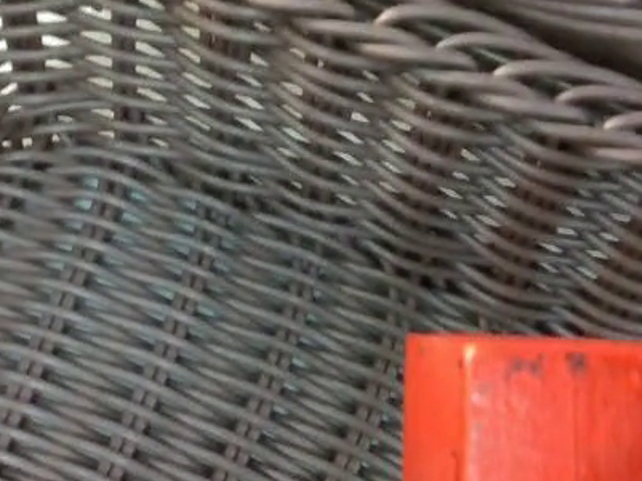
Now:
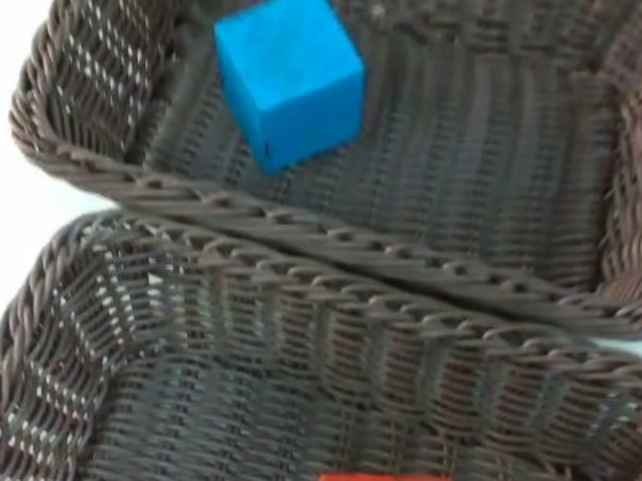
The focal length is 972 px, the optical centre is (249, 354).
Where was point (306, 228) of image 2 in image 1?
out of view
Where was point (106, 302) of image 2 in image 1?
out of view
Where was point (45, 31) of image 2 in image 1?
out of view
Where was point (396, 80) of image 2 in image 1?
out of view
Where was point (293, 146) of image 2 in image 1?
out of view
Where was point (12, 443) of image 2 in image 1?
out of view
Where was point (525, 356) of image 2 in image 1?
out of view
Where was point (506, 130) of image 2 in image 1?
out of view
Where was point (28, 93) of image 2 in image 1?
out of view
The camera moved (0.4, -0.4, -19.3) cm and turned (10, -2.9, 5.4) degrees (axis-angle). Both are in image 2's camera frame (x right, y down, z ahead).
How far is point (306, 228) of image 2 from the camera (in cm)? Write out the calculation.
In image 1: out of view, so can't triangulate
Estimated depth ≈ 38.3 cm
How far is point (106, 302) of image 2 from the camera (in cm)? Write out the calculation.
In image 1: out of view, so can't triangulate
Estimated depth ≈ 41.1 cm
